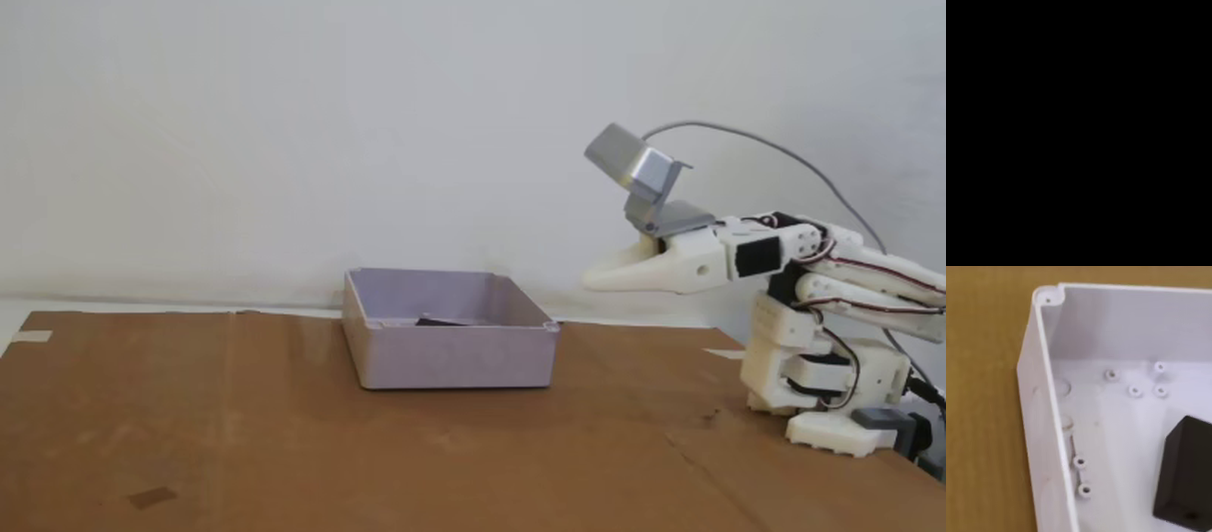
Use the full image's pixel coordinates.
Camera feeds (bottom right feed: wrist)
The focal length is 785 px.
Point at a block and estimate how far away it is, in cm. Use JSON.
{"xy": [1196, 474], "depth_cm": 25.2}
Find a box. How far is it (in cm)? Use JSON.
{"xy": [1053, 486], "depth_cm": 23.6}
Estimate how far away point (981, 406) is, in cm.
27.8
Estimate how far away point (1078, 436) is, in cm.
27.0
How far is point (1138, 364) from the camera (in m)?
0.291
